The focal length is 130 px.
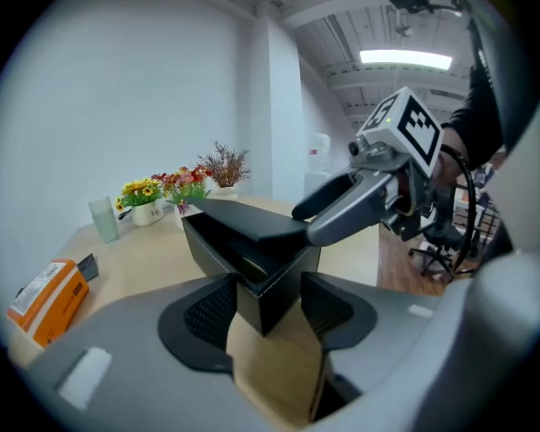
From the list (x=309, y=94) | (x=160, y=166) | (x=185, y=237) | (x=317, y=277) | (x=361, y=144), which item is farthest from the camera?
(x=309, y=94)

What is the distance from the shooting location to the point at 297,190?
1.345 m

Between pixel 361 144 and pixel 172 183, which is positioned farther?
pixel 172 183

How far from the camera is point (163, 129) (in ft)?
1.864

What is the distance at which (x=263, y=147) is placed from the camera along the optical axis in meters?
1.008

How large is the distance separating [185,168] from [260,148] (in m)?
0.813

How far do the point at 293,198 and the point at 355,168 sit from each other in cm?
119.9

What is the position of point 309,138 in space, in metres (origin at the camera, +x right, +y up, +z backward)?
(0.472, 0.931, -1.399)

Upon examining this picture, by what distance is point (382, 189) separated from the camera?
0.305 feet

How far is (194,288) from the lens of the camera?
0.204 feet

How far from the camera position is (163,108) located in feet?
1.697

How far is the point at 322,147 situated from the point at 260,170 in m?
0.839

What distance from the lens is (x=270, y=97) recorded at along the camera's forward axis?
0.818 m

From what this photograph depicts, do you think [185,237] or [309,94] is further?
[309,94]

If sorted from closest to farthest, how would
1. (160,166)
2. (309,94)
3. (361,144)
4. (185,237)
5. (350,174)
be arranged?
(361,144) → (350,174) → (185,237) → (160,166) → (309,94)

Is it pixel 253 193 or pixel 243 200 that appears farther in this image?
pixel 253 193

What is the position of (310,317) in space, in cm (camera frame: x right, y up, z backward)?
(2.9, -7.4, -8.1)

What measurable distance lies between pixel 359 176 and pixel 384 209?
4.3cm

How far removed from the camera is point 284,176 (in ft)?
3.769

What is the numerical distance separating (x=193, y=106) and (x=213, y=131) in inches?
8.82

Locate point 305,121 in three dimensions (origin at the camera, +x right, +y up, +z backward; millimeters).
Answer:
(543, 1422, -1687)

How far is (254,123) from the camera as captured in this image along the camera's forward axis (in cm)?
97.9

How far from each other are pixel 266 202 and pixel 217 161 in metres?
0.298
